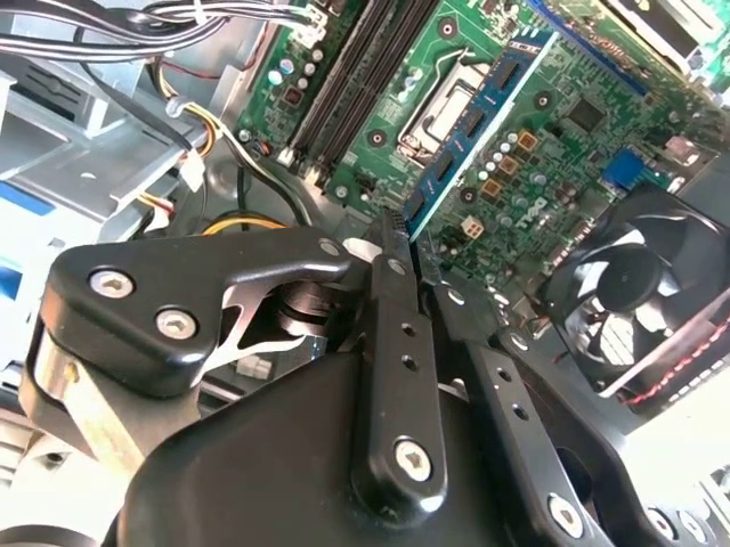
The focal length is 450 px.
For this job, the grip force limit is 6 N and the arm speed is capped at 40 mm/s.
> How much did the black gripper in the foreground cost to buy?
The photo can't tell us what the gripper cost.
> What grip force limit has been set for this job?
The grip force limit is 6 N.
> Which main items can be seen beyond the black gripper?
Green circuit board, blue memory stick, fan, cables
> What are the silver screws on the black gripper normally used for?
Fastening parts together
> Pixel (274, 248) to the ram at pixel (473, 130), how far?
about 0.085 m
